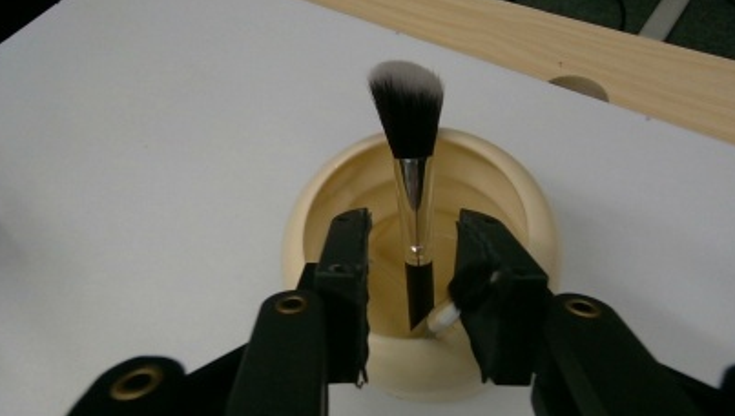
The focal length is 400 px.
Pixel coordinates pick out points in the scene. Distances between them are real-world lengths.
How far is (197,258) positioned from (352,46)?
0.683 feet

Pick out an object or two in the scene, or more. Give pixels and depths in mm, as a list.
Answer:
- brush (409, 165): 149 mm

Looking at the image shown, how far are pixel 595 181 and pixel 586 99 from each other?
6.6cm

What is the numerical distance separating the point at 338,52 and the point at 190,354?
0.252 meters

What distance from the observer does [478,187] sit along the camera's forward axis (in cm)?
16.9

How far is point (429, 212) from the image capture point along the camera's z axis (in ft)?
0.518

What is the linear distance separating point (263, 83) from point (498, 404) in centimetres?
28.9

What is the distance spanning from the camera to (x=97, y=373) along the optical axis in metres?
0.242

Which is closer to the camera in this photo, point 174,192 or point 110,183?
point 174,192

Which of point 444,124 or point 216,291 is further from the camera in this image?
point 444,124

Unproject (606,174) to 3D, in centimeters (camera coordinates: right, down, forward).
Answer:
(14.5, -2.0, 23.7)

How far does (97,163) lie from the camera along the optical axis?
0.332m

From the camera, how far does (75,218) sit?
12.14 inches

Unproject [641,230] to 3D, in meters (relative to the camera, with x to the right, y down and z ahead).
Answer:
(0.152, 0.013, 0.217)

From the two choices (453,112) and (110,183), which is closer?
(453,112)

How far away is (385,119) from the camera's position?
14.3 centimetres

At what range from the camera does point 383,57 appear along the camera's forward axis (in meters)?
0.320

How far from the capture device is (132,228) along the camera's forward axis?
0.952 feet
